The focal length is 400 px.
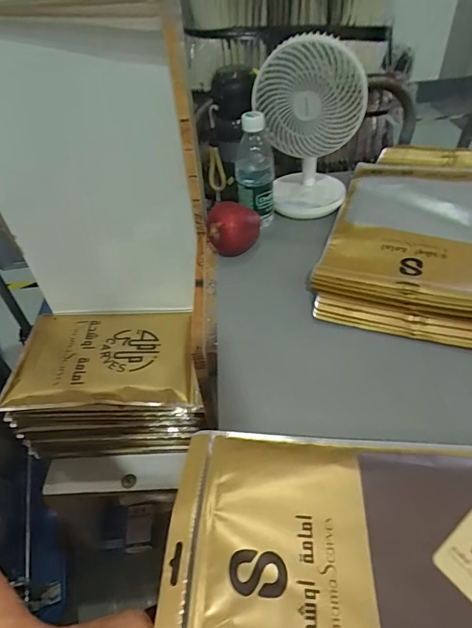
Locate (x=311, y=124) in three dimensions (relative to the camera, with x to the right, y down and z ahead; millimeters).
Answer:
(114, -283, 600)

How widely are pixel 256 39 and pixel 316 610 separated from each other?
866 millimetres

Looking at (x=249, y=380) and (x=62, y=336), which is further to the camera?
(x=62, y=336)

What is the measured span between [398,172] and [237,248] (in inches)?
13.55

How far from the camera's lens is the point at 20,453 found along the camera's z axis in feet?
2.967

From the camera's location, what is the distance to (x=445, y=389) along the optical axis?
0.466m

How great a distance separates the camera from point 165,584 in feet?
0.987

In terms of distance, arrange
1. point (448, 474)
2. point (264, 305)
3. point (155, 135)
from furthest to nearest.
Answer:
point (155, 135), point (264, 305), point (448, 474)

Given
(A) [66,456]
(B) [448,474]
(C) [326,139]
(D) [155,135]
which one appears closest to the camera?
(B) [448,474]

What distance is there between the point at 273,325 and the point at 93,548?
0.782 m

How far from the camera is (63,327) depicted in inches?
31.88

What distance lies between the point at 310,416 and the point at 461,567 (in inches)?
8.09

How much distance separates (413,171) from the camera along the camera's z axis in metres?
0.730

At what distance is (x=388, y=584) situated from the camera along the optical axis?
297mm

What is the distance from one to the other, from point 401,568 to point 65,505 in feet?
2.923

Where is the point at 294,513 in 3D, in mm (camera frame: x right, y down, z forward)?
(48, 164, 330)

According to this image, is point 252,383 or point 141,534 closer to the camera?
point 252,383

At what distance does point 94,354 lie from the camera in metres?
0.755

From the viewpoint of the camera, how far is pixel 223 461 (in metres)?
0.368

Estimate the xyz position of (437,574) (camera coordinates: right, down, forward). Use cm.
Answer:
(15.1, 19.6, 30.1)

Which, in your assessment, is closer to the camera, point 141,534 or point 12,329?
point 141,534

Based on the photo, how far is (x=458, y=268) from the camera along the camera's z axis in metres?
0.556

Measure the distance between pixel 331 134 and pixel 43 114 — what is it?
43.0 cm
